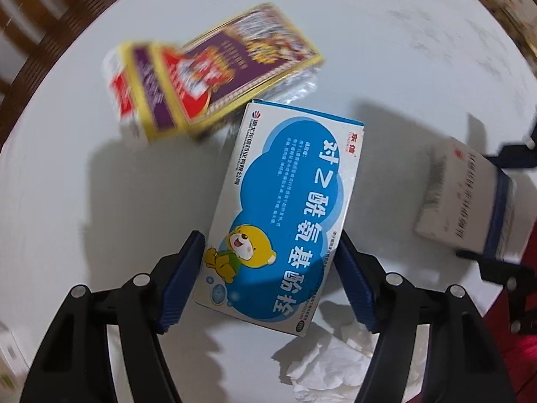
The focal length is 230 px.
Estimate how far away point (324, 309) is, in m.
0.113
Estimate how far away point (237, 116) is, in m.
0.128
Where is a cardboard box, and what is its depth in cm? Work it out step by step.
Location: (272, 239)
Endpoints: (220, 197), (340, 233)
Apparent span = √((340 - 220)² + (233 - 197)²) = 125 px
Actual span ≈ 5.6 cm
Depth = focal length × actual span / apparent span = 230 × 5.6 / 125 = 10.3 cm
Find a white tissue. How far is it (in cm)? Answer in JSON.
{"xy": [319, 368], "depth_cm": 8.7}
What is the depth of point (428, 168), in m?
0.120
